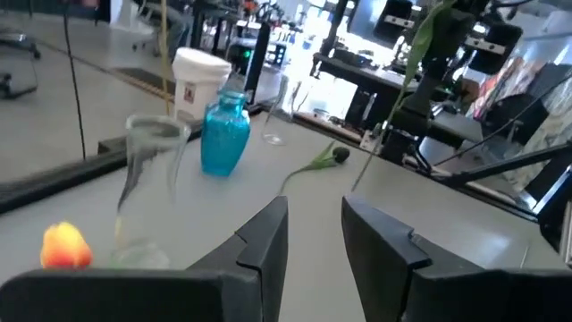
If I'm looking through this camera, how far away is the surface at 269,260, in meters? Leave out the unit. 0.07
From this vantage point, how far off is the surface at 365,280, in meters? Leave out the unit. 0.08
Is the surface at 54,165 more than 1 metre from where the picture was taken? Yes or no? Yes.
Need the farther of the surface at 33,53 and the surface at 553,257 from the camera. surface at 33,53
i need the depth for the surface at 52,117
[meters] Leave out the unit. 2.09
